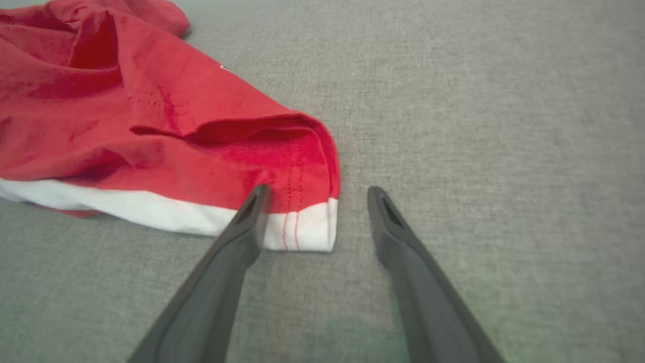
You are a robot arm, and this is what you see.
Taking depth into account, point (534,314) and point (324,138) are 94 mm apart.
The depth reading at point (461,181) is 95 mm.
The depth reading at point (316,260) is 91 mm.
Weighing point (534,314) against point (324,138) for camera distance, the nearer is point (534,314).
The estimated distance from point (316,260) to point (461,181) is 63 mm.
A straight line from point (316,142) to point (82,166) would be 115 mm long.
